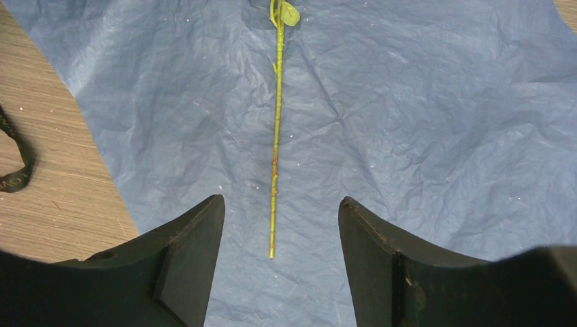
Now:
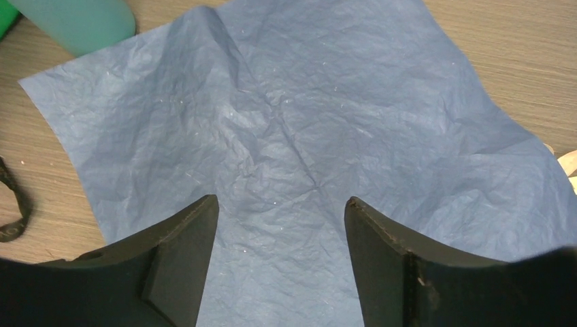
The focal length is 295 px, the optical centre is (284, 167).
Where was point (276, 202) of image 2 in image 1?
[293, 135]
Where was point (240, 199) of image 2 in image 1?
[253, 132]
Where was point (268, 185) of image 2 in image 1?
[284, 116]
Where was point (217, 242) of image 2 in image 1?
[227, 178]
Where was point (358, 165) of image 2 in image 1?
[388, 96]
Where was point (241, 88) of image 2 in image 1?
[254, 4]
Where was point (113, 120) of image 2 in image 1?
[111, 43]
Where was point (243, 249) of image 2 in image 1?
[257, 187]
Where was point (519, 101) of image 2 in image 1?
out of view
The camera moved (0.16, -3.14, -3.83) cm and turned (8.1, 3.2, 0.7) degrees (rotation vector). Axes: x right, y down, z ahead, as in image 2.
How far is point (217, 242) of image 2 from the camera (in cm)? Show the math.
Match in image 1: (227, 178)
Lens distortion: small
With the camera's turn undone = (227, 178) rotated by (-8.1, -3.2, -0.7) degrees = (209, 222)
Parallax in y = 222 - 242 = -20 px
Pixels from centre = 222 - 167 = 55 px
Depth = (focal length × move down - pixels from centre × move ahead) / parallax = (295 × (-3.14) - 55 × (-3.83)) / (-20) = (-926.3 - (-210.65)) / (-20) = -715.65 / (-20) = 35.8 cm
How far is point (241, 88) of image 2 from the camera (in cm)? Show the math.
Match in image 1: (254, 4)
Lens distortion: small
With the camera's turn undone = (254, 4) rotated by (-8.1, -3.2, -0.7) degrees = (238, 54)
Parallax in y = 54 - 88 = -34 px
Pixels from centre = 54 - 167 = -113 px
Depth = (focal length × move down - pixels from centre × move ahead) / parallax = (295 × (-3.14) - (-113) × (-3.83)) / (-34) = (-926.3 - 432.79) / (-34) = -1359.09 / (-34) = 40.0 cm
